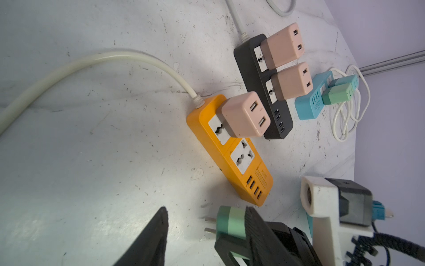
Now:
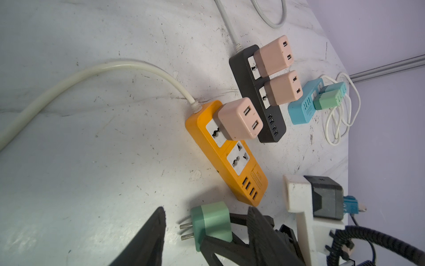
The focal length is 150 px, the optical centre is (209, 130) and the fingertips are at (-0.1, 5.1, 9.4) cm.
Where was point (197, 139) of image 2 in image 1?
[199, 135]
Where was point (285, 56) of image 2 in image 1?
[295, 46]
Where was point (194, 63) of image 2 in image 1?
[197, 54]
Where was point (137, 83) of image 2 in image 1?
[135, 75]
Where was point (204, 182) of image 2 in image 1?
[206, 180]
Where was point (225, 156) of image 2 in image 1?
[228, 154]
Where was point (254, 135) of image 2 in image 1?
[261, 133]
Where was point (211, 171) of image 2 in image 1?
[213, 169]
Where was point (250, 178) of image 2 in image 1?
[255, 177]
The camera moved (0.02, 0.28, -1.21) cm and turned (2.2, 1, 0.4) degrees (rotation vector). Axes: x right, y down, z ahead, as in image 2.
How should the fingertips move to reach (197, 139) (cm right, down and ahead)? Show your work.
Match in image 1: (199, 135)
Lens distortion: small
Corrected for the turn = (199, 135) rotated by (-2.2, -1, -0.4) degrees = (196, 141)
Shift in y = 141 - 139 = 2 px, too small to triangulate
Depth by eye ≈ 19.7 cm
Right of the camera = (x - centre x) × depth / focal length = (197 - 209) × 19.7 / 150 = -1.6 cm
Down from the camera = (y - centre y) × depth / focal length = (139 - 130) × 19.7 / 150 = 1.2 cm
Offset = (right, down, depth) - fingertips = (-1.6, 1.2, 19.7) - (-0.1, 5.1, 9.4) = (-1.5, -3.9, 10.3) cm
Between the fingers? no
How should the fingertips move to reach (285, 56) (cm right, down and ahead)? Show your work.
Match in image 1: (295, 46)
Lens distortion: small
Corrected for the turn = (295, 46) rotated by (-2.2, -1, -0.4) degrees = (289, 54)
Shift in x = 289 - 285 = 4 px, too small to triangulate
Depth by eye ≈ 21.2 cm
Right of the camera ≈ 10.9 cm
Down from the camera ≈ -9.9 cm
Offset = (right, down, depth) - fingertips = (10.9, -9.9, 21.2) - (-0.1, 5.1, 9.4) = (11.0, -15.0, 11.8) cm
Between the fingers? no
